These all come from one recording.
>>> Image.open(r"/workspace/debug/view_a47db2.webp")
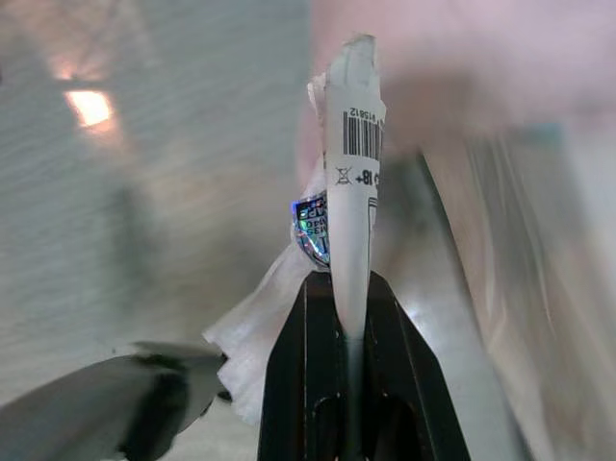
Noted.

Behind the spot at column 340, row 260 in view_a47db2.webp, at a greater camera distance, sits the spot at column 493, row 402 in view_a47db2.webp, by 20.1 inches.
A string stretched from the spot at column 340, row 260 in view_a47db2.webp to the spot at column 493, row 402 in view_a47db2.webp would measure 25.1 inches.
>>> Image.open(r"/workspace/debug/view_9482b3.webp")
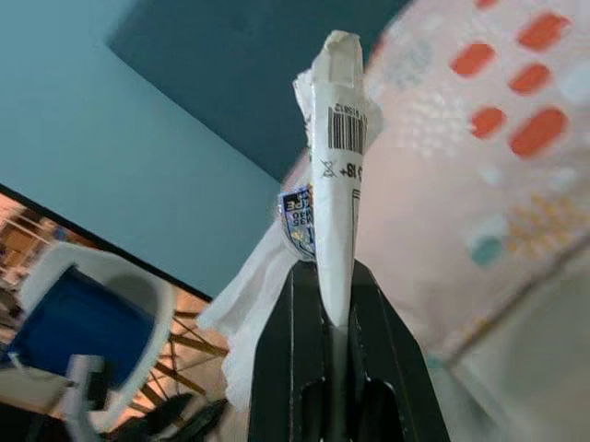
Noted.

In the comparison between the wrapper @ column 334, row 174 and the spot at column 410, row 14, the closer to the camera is the wrapper @ column 334, row 174.
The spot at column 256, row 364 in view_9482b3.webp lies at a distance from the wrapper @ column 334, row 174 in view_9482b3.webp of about 1.8 inches.
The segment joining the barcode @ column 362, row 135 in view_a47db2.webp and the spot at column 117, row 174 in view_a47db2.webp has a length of 34.6 inches.
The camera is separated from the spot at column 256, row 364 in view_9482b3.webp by 2.6 inches.
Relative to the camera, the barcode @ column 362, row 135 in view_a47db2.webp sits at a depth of 3.3 inches.
